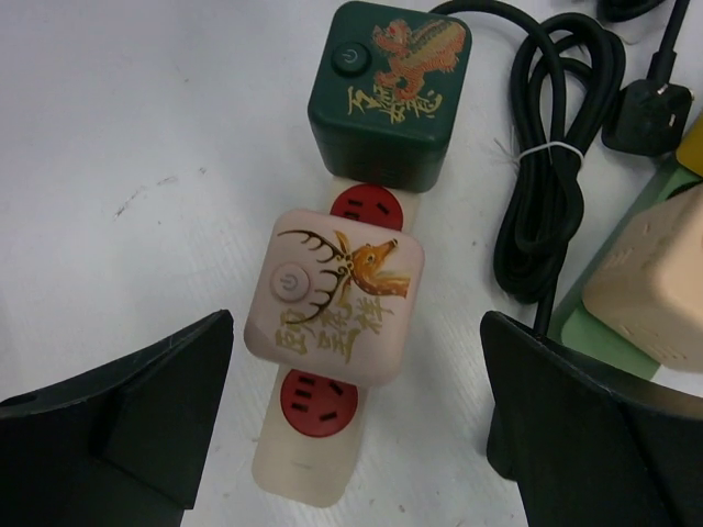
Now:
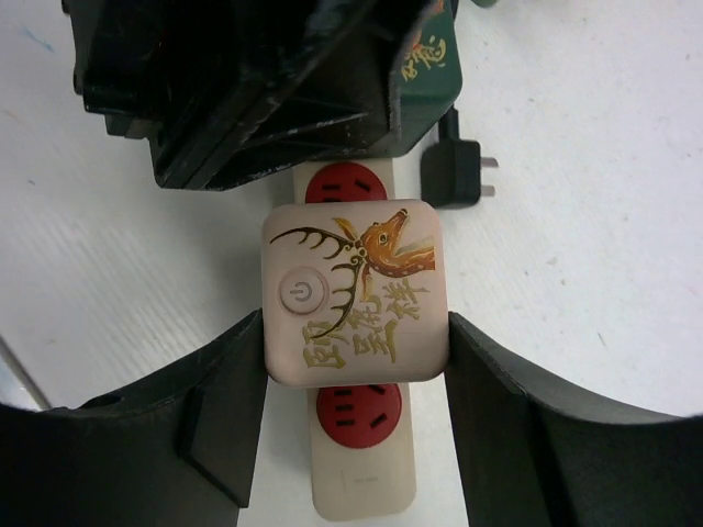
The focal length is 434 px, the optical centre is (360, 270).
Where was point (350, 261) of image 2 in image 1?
moved
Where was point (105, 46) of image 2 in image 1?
moved
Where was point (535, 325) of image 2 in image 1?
out of view
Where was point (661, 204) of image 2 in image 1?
out of view
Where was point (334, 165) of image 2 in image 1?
moved
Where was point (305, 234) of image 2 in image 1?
moved
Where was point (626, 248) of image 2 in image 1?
out of view
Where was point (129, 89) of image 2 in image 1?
moved
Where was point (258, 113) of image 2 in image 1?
moved
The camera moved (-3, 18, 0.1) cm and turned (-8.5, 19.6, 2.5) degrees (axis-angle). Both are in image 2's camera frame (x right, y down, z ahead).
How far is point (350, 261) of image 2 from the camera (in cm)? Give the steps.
Match in image 1: it moved, so can't triangulate
Depth by eye ≈ 12.8 cm
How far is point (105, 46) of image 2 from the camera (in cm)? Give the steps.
Match in image 1: it moved, so can't triangulate
Depth by eye ≈ 7.7 cm
